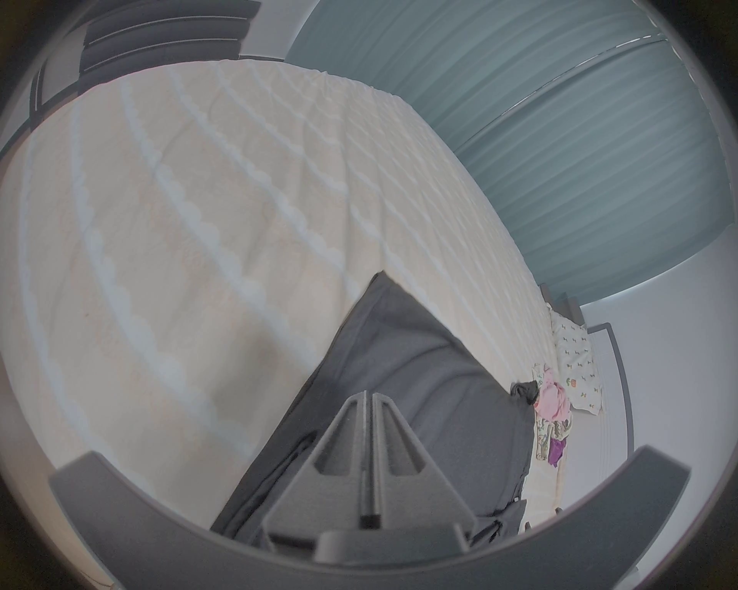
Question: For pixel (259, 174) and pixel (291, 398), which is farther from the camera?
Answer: pixel (259, 174)

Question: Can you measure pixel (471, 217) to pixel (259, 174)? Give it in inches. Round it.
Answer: 22 in

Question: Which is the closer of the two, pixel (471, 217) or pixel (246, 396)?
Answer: pixel (246, 396)

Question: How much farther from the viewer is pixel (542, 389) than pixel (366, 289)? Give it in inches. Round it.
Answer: 10 in

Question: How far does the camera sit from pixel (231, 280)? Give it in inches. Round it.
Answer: 5 in

